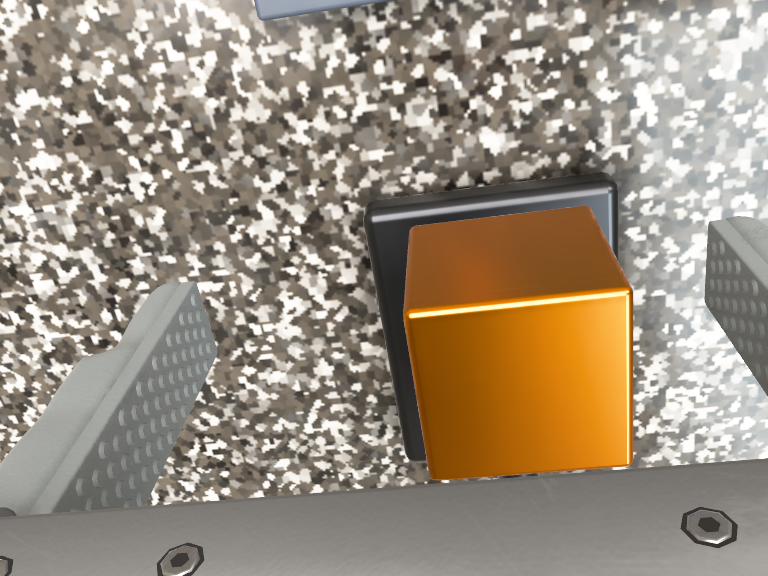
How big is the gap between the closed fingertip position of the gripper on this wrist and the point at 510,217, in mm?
45

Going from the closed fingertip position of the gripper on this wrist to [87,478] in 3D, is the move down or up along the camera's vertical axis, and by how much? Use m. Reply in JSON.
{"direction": "down", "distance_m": 0.029}

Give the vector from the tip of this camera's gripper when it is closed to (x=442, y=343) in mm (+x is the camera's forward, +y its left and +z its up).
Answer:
(0, 1, -12)

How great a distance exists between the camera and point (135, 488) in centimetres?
12.6

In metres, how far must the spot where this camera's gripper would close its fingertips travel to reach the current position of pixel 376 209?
0.131

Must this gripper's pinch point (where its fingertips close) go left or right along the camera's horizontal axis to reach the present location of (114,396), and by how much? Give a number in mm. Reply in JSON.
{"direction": "left", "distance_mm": 61}

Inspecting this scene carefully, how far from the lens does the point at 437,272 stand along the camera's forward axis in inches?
6.90

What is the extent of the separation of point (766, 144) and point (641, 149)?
47 millimetres

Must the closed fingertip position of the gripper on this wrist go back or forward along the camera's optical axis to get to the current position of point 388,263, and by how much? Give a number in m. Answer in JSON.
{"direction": "forward", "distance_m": 0.133}

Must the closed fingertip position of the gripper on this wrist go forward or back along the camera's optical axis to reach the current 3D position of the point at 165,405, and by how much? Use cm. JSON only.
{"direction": "back", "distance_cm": 2.1}

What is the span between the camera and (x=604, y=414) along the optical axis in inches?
6.69

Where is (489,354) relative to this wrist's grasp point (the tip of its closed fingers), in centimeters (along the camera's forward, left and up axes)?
(0.1, -1.0, -1.4)

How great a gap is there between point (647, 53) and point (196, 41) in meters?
0.169

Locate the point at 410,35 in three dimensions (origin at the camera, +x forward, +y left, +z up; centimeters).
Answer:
(27.2, -1.0, 9.4)

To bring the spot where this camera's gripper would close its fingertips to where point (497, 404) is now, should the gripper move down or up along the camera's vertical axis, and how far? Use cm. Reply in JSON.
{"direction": "down", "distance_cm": 2.7}

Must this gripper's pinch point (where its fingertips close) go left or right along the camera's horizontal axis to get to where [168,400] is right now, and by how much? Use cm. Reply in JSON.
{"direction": "left", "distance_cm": 5.6}

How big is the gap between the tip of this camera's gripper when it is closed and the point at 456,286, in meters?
0.005

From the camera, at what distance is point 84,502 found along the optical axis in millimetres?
111

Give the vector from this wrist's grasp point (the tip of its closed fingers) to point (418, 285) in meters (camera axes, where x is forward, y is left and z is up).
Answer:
(0.007, 0.006, 0.001)

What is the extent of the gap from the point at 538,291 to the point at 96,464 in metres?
0.095
